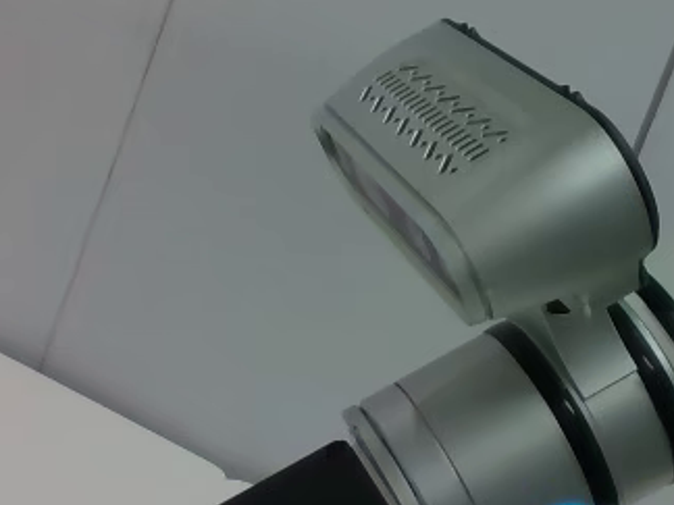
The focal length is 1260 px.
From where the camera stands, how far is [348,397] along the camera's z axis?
0.906 metres

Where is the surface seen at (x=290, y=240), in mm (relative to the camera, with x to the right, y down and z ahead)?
(-34, -9, 930)

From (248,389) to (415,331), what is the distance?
0.136 metres

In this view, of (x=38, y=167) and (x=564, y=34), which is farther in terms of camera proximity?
(x=38, y=167)

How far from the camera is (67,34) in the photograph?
3.306 feet

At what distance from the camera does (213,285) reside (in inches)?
37.45

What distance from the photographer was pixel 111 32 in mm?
994

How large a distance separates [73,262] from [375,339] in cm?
25.8

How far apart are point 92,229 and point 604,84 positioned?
40.7 centimetres

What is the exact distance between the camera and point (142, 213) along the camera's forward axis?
977mm

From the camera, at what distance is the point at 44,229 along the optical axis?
39.67 inches

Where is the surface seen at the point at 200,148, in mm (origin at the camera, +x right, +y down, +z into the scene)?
(-103, -78, 961)

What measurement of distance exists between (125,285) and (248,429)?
150mm

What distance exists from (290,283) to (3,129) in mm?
278

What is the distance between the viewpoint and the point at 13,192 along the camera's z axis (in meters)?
1.020

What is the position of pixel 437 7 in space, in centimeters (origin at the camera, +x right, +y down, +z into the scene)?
(7.1, -17.3, 89.8)

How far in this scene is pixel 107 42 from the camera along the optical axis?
0.995m

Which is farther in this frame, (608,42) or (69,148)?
(69,148)

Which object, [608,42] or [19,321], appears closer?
[608,42]

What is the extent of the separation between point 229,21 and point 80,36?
12.9cm

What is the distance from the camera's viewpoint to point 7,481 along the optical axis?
74.2 cm
